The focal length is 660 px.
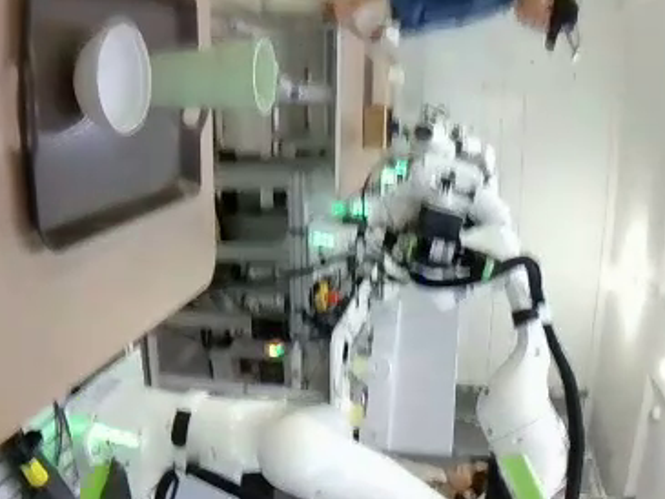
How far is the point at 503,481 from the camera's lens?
0.12m

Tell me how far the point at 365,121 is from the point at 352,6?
1.581ft

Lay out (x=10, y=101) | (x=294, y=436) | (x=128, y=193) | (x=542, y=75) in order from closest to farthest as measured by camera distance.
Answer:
(x=10, y=101)
(x=128, y=193)
(x=294, y=436)
(x=542, y=75)

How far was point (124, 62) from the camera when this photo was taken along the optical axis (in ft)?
2.28

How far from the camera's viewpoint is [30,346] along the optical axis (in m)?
0.61

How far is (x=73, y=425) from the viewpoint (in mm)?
914

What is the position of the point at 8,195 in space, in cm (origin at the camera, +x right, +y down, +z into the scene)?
(-30.4, -5.3, 57.0)

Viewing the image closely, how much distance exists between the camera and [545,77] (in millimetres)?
5084

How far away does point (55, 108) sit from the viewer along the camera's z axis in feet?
2.07

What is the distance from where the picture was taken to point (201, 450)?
930 mm

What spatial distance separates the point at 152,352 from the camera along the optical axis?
2777 mm

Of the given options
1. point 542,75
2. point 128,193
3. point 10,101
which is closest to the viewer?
point 10,101

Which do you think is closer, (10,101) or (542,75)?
(10,101)

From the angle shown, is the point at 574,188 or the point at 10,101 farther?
the point at 574,188

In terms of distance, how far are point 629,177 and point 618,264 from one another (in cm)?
71.3

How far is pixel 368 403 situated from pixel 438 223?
1833mm

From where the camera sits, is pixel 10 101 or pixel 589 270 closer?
pixel 10 101

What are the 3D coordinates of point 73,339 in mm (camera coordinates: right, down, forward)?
(-287, 97, 691)

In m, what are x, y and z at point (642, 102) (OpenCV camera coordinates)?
(2.303, -1.122, 4.504)

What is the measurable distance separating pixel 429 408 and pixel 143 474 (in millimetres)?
1720

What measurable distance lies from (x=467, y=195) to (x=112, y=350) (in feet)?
1.66

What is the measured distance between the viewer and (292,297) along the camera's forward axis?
251.1 cm

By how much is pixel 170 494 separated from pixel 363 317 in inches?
69.30
